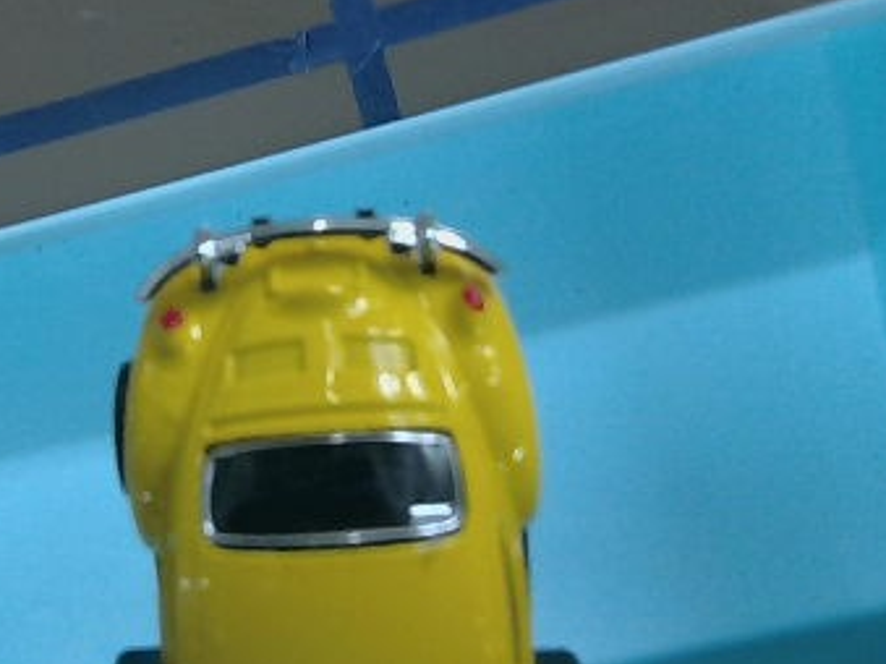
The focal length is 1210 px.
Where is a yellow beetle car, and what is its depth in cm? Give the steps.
Location: (330, 458)
Edge pixels: (158, 562), (526, 562)
Size in pixels = 526 - 158 = 368 px
True size ≈ 4.2 cm
Distance from the camera = focal length * true size / size in pixels = 1210 * 4.2 / 368 = 13.8 cm
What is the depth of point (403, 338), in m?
0.13
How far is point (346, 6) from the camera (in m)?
0.30
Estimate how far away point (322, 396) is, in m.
0.13
